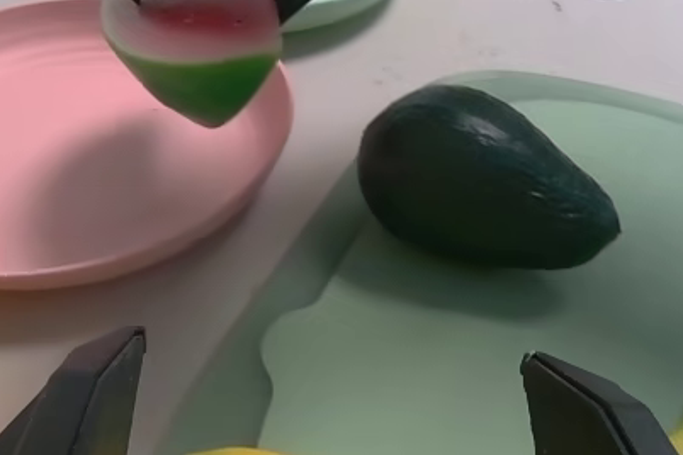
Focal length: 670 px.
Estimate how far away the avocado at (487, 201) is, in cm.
24.3
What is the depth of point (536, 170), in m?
0.227
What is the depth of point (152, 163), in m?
0.304
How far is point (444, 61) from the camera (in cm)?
36.2
